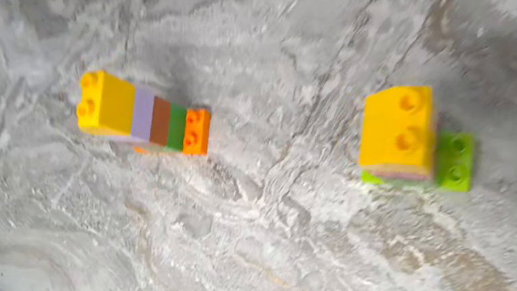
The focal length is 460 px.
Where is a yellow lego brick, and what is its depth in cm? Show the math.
Location: (104, 111)
Endpoints: (81, 101), (133, 106)
Size in pixels = sqrt((133 - 81)**2 + (106 - 101)**2) = 52 px
True size ~ 3.2 cm
Distance = focal length * true size / size in pixels = 460 * 3.2 / 52 = 28.3 cm
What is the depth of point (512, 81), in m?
0.269
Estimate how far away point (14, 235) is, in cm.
42.8
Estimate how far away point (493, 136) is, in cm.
27.0
